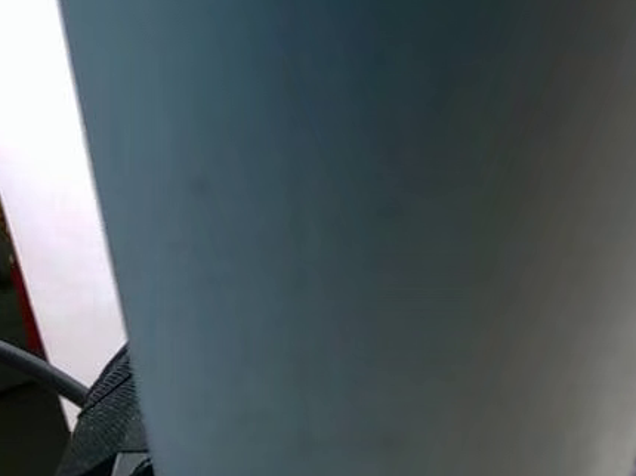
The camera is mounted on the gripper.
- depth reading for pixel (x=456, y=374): 5 cm
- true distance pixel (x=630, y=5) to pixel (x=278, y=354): 3 cm
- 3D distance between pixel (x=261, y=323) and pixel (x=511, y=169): 2 cm
